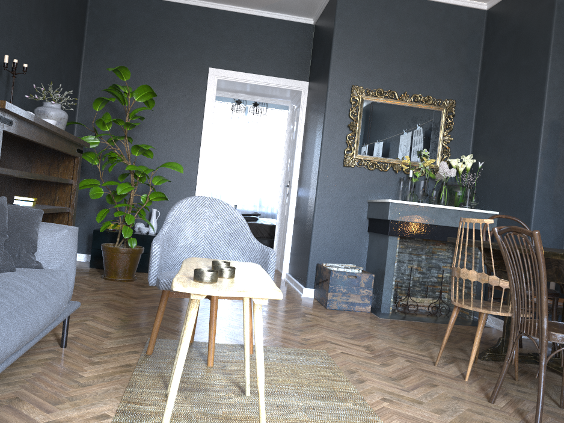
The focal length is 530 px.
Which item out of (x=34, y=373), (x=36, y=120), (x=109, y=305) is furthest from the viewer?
(x=109, y=305)

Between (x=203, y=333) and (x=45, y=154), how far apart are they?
2274 mm

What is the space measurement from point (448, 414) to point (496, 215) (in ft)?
6.37

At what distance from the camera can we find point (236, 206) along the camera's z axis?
35.5 feet

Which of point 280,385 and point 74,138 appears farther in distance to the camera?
point 74,138

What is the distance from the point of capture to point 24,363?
2315 mm

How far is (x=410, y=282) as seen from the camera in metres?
5.11

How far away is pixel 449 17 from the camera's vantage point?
17.0 ft

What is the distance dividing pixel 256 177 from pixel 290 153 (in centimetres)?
369

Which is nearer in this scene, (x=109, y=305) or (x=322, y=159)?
(x=109, y=305)

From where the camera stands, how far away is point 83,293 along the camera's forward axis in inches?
158

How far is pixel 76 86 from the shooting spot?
568 centimetres

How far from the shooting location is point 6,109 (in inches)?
105

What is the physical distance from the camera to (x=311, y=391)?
2334 millimetres

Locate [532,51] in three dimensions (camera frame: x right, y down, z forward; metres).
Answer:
(2.06, -1.32, 4.38)

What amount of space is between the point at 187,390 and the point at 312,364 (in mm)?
786

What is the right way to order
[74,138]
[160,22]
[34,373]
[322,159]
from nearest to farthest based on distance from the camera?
[34,373] < [74,138] < [322,159] < [160,22]

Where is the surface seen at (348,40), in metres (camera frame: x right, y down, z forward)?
(0.63, -1.61, 5.04)

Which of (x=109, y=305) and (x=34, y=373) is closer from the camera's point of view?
(x=34, y=373)

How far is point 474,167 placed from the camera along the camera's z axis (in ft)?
16.8

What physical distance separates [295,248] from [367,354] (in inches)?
109

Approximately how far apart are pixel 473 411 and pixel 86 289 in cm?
304

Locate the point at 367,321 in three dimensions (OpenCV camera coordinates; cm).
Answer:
(66, 85, 412)
